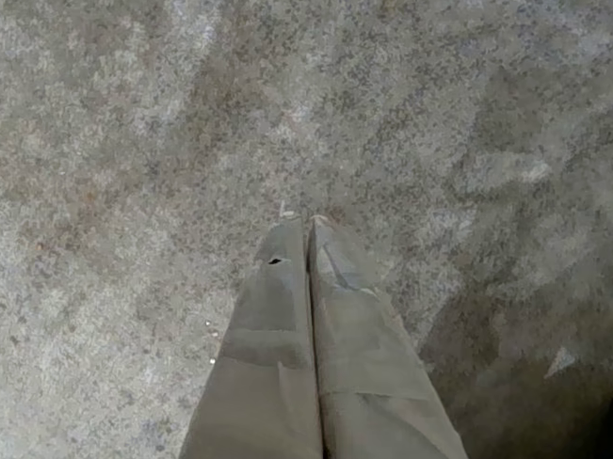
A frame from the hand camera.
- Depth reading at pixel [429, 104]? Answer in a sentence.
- Pixel [429, 104] is at a depth of 0.487 m.
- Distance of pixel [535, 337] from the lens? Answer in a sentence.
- Pixel [535, 337] lies at roughly 0.526 m from the camera.
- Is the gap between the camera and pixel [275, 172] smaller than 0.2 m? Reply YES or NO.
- NO.
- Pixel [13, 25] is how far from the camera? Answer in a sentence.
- The distance between the lens and pixel [13, 25] is 0.452 m.
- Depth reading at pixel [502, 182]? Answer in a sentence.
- Pixel [502, 182] appears at a camera distance of 0.501 m.
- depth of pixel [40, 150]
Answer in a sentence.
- In this image, the depth of pixel [40, 150] is roughly 0.468 m.
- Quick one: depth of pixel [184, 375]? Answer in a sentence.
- The z-distance from the camera to pixel [184, 375] is 0.508 m.
